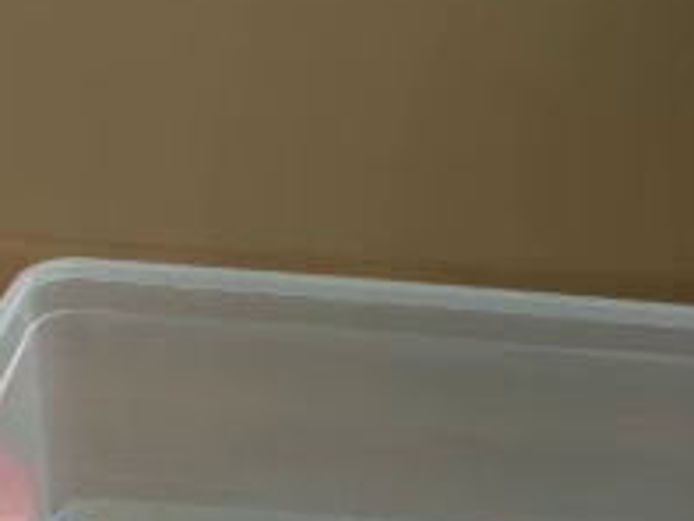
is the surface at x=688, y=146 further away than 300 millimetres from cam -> yes
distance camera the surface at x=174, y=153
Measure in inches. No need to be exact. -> Estimated at 23 inches.
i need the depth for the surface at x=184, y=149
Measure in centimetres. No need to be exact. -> The depth is 58 centimetres.
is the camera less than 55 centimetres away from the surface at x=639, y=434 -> yes
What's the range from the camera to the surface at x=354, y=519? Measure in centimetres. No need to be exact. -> The depth is 39 centimetres.
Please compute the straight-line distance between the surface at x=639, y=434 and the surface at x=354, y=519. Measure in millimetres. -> ~96 millimetres
